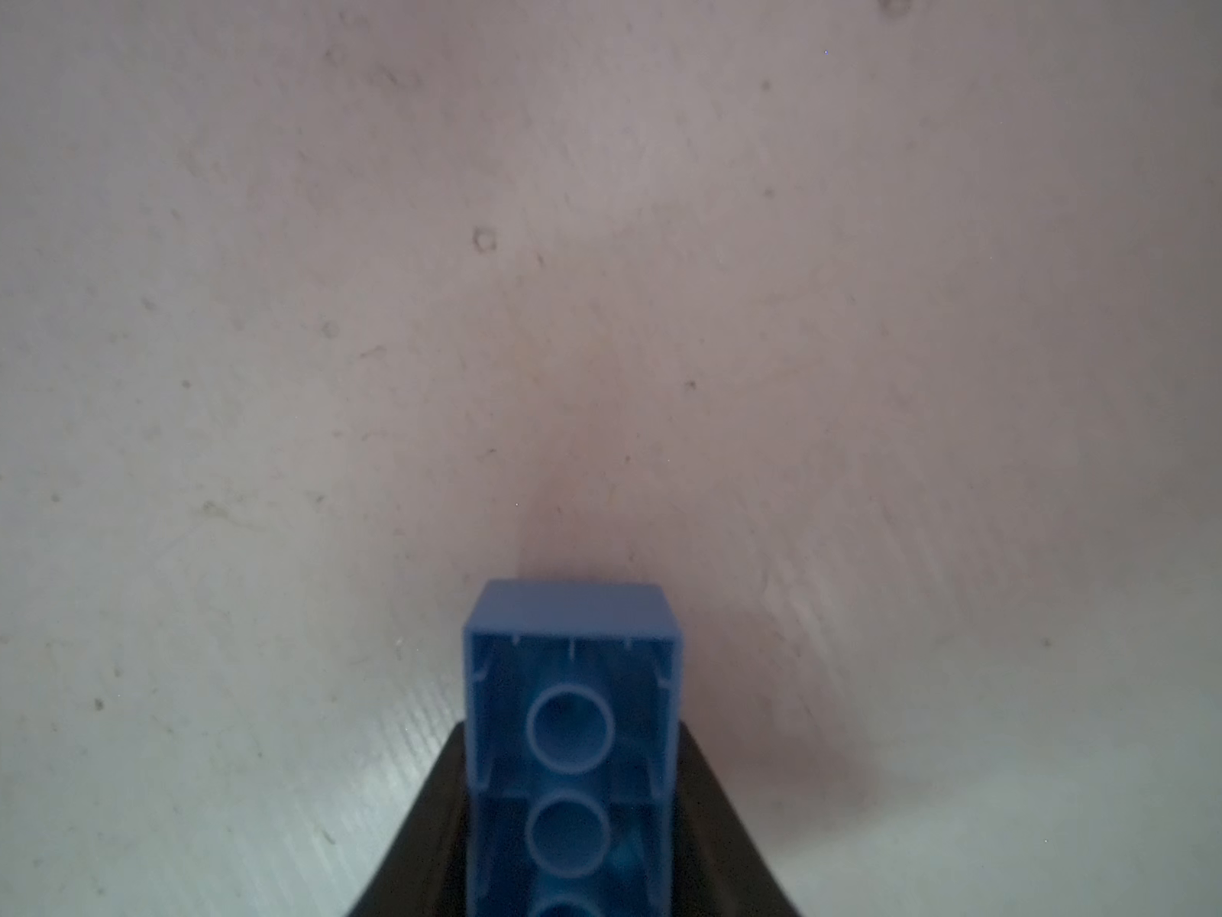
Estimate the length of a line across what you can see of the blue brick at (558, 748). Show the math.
True size ≈ 3.1 cm
Edge pixels: (467, 748), (677, 748)
Size in pixels = 677 - 467 = 210 px
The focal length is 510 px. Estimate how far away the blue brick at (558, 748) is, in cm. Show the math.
Distance = focal length · true size / size in pixels = 510 · 3.1 / 210 = 7.5 cm
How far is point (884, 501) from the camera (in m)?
0.092
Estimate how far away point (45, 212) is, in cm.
10.1
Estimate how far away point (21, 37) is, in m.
0.098
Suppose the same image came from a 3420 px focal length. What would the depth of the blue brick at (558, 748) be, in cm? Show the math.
Distance = focal length · true size / size in pixels = 3420 · 3.1 / 210 = 50.5 cm
